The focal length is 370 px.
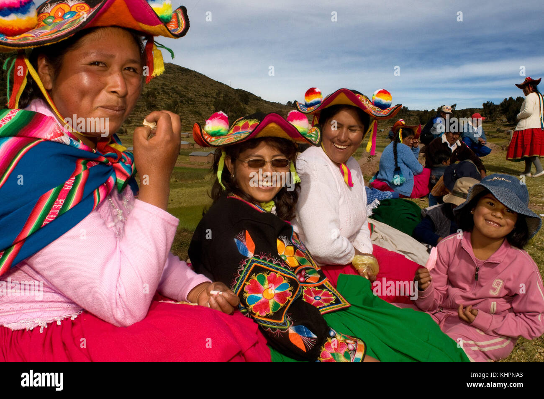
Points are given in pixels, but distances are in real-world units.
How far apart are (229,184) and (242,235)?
0.59 metres

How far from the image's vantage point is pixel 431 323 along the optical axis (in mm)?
2369

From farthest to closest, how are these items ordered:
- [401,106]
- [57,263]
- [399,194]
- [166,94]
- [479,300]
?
[166,94] > [399,194] > [401,106] > [479,300] > [57,263]

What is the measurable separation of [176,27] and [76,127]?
2.12 feet

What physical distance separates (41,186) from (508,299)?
10.3 feet

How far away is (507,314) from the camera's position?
2697 millimetres

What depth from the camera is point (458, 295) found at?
2949 mm

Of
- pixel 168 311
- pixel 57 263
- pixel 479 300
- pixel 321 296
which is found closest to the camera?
pixel 57 263

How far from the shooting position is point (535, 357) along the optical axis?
10.3ft

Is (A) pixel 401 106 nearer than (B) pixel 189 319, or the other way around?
(B) pixel 189 319

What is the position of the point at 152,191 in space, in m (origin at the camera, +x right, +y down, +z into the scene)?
(-0.45, -0.03, 1.37)

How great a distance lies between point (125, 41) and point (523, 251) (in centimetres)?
305

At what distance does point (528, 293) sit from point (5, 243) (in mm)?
3149

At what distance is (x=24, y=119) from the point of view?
1.28m

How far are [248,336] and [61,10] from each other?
1.53 m

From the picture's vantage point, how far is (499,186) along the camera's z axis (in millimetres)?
2787

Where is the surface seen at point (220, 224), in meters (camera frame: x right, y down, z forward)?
(-0.30, 0.14, 2.15)

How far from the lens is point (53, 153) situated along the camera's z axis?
4.21 ft

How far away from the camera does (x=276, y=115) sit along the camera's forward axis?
228 cm

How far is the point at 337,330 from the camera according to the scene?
7.10 ft

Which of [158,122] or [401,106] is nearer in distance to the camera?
[158,122]

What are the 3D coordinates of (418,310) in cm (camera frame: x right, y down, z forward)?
(106, 81, 265)
